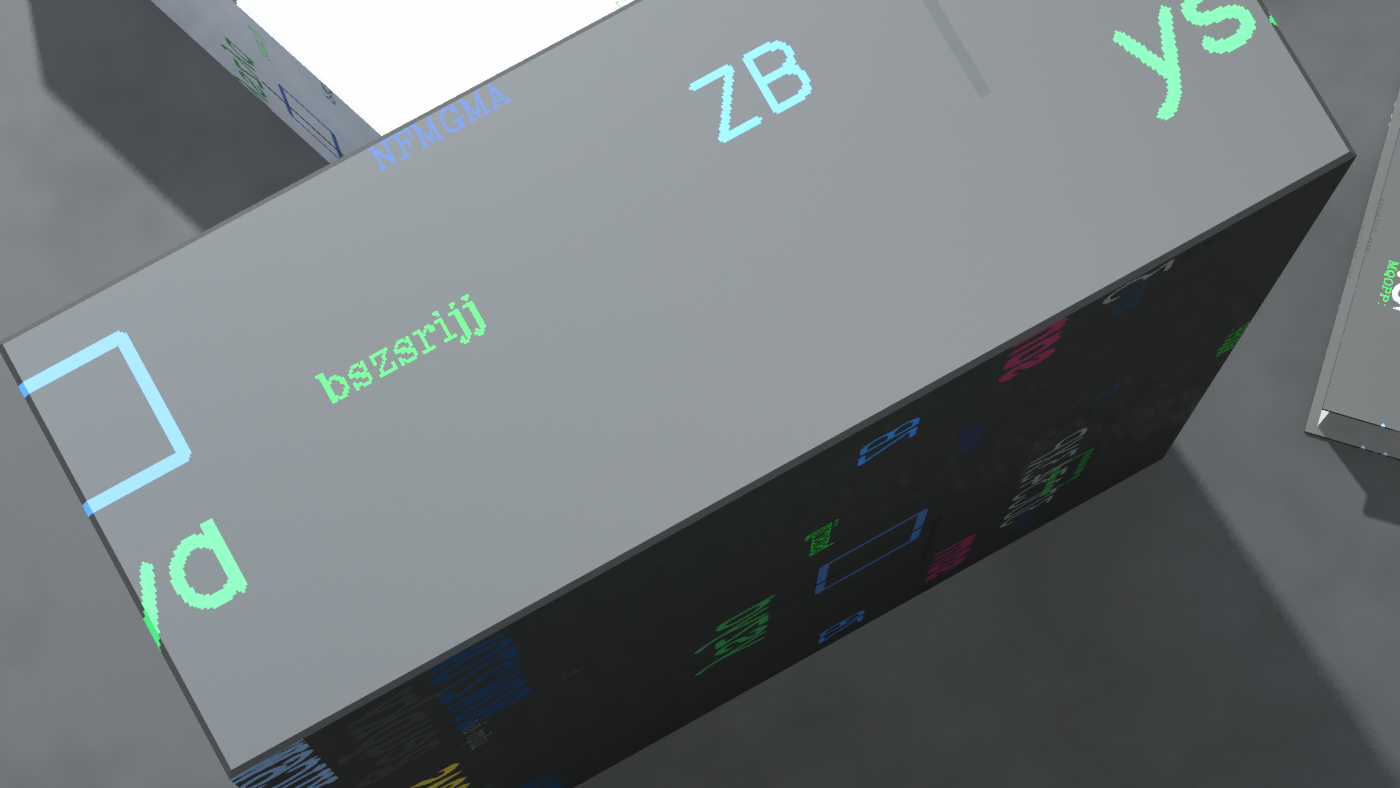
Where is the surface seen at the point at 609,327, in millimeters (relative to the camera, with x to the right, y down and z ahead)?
(-11, -8, 488)

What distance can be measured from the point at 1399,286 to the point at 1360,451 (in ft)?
0.111

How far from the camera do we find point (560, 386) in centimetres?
48.7

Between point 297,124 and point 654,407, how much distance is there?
232 mm

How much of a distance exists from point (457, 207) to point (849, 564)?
134 millimetres

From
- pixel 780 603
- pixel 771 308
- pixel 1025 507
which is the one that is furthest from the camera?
pixel 1025 507

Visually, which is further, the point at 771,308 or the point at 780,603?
the point at 780,603

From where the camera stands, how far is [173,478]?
19.08 inches

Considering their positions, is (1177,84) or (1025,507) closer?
(1177,84)

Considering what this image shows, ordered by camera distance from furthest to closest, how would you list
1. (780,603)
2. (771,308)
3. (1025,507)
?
(1025,507) > (780,603) > (771,308)

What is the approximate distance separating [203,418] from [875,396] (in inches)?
3.30

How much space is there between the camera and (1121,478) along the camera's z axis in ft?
2.282

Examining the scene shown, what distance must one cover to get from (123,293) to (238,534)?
34 mm

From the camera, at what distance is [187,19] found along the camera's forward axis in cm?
70.2

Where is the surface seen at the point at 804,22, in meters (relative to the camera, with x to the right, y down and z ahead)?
(0.013, -0.047, 0.496)

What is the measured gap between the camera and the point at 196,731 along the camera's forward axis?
69.2 cm

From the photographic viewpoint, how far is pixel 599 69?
1.624 ft

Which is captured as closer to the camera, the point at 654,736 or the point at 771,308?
the point at 771,308

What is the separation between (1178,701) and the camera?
693 millimetres

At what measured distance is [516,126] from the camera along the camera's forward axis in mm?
493

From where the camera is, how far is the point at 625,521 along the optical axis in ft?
1.586

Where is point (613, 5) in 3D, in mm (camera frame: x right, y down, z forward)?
(-14, -64, 642)

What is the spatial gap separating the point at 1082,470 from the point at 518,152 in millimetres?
187
